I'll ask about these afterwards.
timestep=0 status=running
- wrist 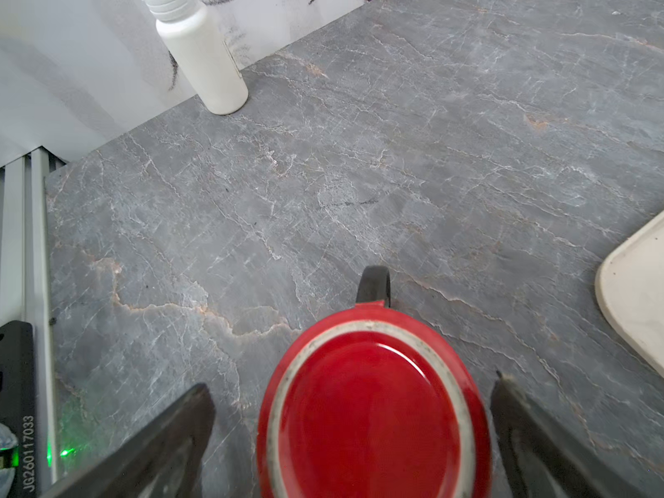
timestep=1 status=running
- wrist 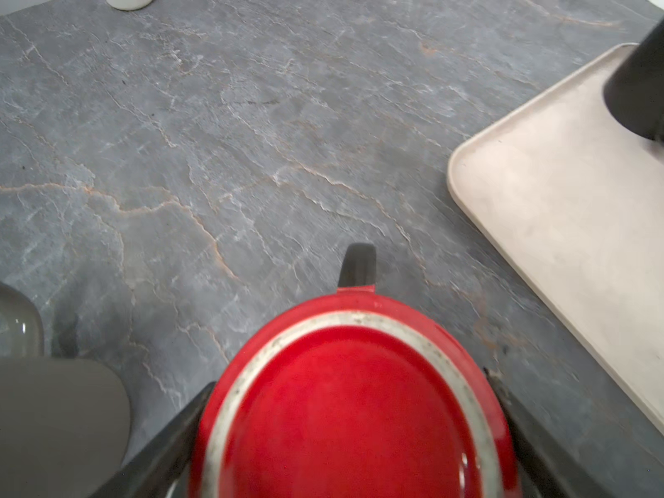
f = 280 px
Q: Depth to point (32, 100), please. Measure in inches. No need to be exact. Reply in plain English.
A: Point (32, 100) lies at roughly 10 in from the camera.
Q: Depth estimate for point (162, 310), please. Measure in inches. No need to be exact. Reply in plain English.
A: In this image, the depth of point (162, 310) is roughly 7 in.
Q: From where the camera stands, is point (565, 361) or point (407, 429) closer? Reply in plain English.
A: Looking at point (565, 361) and point (407, 429), what sits nearer the lens is point (407, 429).
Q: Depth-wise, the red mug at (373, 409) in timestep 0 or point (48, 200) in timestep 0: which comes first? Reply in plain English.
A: Of the red mug at (373, 409) in timestep 0 and point (48, 200) in timestep 0, nearest the camera position is the red mug at (373, 409) in timestep 0.
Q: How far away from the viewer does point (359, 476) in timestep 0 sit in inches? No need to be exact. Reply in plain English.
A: By my estimate, point (359, 476) in timestep 0 is 4 in from the camera.
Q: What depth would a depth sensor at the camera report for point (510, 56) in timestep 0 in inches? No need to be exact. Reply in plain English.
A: Along the camera's viewing axis, point (510, 56) in timestep 0 is 11 in out.
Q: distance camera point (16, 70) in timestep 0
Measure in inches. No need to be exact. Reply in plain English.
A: Point (16, 70) in timestep 0 is at a depth of 12 in.
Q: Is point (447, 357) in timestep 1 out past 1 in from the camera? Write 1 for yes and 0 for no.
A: 1
